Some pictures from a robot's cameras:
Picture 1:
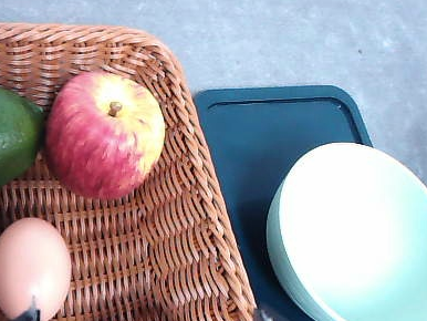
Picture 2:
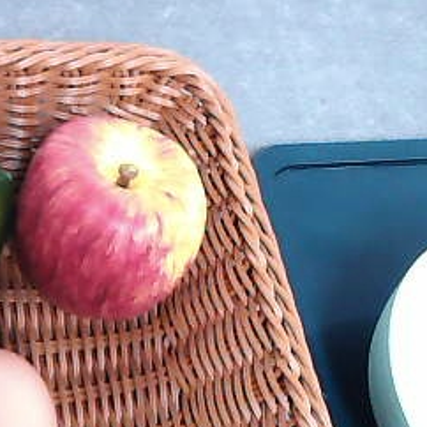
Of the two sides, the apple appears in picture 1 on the left.
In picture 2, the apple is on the left.
